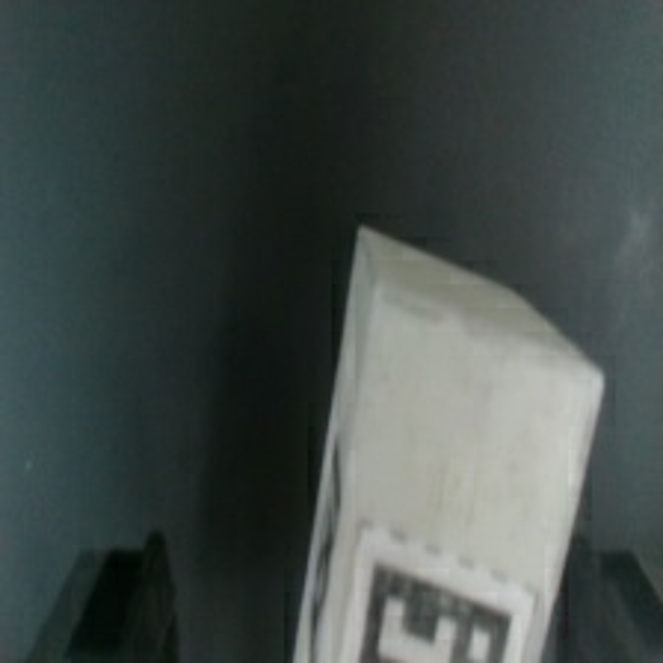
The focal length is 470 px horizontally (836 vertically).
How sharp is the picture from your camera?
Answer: The picture is rather soft and blurry, with little fine detail.
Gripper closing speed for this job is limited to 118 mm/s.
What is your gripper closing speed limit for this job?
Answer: The gripper closing speed limit is 118 mm/s.
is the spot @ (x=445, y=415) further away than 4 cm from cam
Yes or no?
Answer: yes
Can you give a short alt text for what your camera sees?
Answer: A white block with a black-and-white square marker on it, against a dark grey surface.
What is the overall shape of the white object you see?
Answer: It is a long rectangular block with flat sides.
